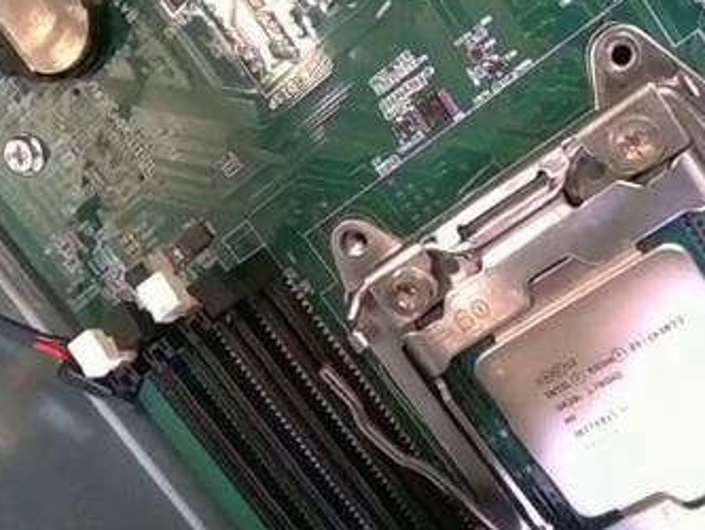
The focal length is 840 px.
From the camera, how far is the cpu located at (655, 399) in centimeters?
14.0 cm.

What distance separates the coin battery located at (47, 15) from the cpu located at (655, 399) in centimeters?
12.9 cm.

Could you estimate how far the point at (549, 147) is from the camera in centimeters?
14.0 cm.

